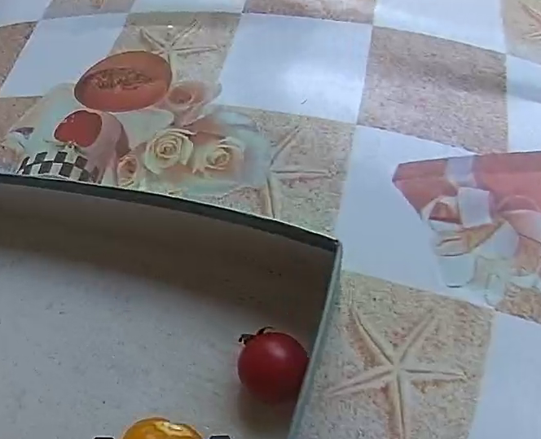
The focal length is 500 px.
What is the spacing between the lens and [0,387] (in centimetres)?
17.3

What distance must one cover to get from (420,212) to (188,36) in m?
0.14

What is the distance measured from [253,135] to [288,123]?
0.052 feet

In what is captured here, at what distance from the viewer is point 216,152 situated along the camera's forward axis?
8.28 inches

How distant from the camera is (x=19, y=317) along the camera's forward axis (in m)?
0.19

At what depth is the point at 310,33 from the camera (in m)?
0.23

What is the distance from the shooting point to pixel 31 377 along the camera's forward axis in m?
0.17

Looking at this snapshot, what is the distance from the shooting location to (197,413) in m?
0.16

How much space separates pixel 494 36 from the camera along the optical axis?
0.730ft

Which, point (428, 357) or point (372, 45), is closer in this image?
point (428, 357)

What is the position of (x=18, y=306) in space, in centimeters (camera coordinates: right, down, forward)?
(-10.5, 3.4, 18.8)

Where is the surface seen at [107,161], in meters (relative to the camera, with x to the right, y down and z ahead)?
(-0.072, -0.028, 0.217)

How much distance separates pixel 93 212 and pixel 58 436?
0.09m

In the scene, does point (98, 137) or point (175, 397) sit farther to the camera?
point (98, 137)

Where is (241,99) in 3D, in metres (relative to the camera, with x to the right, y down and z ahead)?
(-0.011, -0.054, 0.221)

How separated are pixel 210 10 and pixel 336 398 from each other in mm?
201

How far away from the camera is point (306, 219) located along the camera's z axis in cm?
19.2

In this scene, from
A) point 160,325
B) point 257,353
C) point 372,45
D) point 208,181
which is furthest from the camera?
point 372,45

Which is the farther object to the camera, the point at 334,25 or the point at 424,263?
the point at 334,25

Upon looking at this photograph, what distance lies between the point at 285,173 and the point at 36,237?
110 millimetres

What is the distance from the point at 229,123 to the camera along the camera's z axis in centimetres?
21.6

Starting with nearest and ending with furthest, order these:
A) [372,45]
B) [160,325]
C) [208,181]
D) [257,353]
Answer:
1. [257,353]
2. [160,325]
3. [208,181]
4. [372,45]

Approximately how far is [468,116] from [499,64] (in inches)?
1.57
